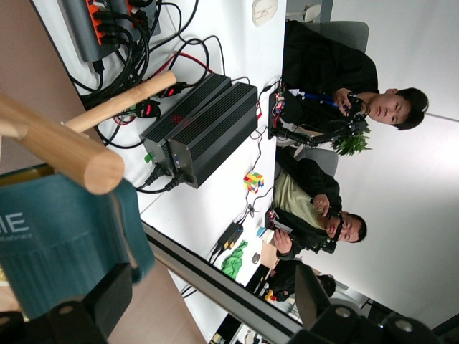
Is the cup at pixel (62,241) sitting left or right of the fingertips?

Left

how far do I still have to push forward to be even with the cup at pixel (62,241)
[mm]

7 millimetres

